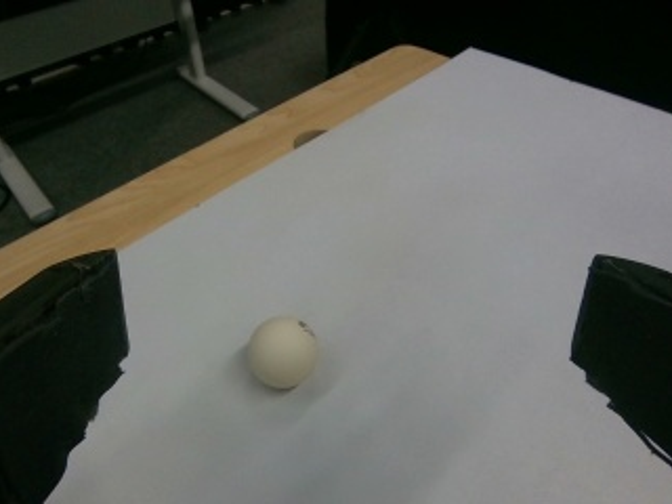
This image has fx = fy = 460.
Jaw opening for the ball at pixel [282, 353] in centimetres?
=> 3.9
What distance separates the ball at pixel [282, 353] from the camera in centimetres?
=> 24.1
